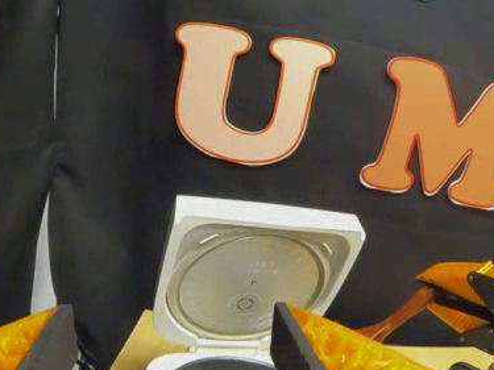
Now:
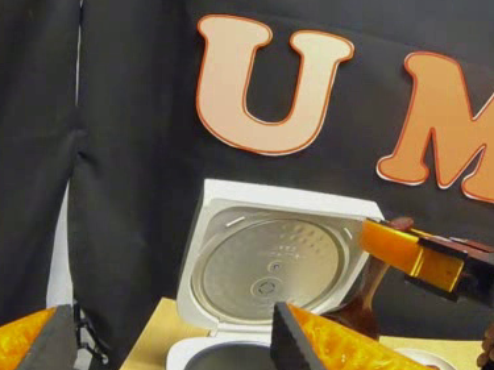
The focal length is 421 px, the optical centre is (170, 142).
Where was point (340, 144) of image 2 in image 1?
[322, 152]
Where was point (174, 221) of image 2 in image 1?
[157, 232]
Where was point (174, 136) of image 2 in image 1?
[154, 146]
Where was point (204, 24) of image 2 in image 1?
[183, 32]
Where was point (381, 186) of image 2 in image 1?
[365, 195]
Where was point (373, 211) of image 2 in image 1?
[353, 224]
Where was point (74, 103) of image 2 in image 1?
[52, 114]
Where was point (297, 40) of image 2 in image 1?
[276, 46]
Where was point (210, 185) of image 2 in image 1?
[182, 202]
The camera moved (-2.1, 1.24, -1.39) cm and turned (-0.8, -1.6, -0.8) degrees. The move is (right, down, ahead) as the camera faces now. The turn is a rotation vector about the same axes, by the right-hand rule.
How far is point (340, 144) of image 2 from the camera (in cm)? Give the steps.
In image 1: (322, 152)
Lens distortion: too large to triangulate
Depth by eye: about 83.6 cm
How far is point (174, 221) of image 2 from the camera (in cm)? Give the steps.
In image 1: (157, 232)
Lens distortion: too large to triangulate
Depth by eye: about 101.5 cm
